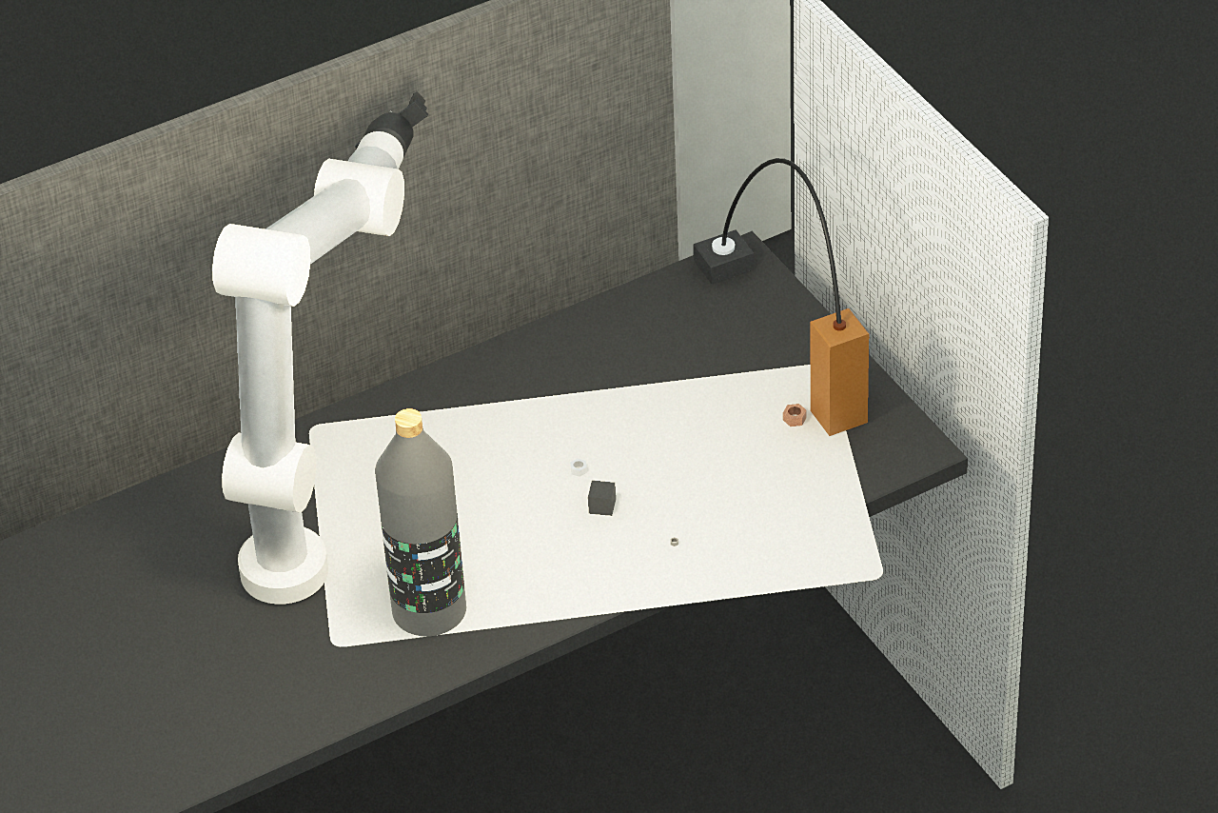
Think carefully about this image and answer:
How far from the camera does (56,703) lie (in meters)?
4.002

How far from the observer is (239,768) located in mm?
3919

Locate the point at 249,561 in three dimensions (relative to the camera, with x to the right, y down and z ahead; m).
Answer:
(-0.424, 0.183, 4.104)

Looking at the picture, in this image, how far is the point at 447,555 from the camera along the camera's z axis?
397.8 centimetres

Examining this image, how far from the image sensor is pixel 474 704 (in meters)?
4.854

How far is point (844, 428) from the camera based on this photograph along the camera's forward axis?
14.003 feet

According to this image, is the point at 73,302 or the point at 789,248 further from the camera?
the point at 789,248

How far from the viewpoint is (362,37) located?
596.8 cm

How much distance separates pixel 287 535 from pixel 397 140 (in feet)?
1.659

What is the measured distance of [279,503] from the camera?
3.989 m

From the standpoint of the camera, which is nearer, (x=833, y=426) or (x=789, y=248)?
(x=833, y=426)

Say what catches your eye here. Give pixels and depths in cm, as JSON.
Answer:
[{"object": "bottle", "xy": [421, 530], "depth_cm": 393.2}]

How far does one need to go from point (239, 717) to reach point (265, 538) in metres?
0.217

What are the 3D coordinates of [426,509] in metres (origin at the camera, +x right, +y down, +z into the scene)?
(-0.205, 0.116, 3.911)

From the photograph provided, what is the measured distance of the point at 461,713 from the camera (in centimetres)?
484.3

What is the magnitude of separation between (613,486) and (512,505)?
0.415 feet

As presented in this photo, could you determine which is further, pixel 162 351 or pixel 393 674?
pixel 162 351

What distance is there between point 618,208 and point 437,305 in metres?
0.284
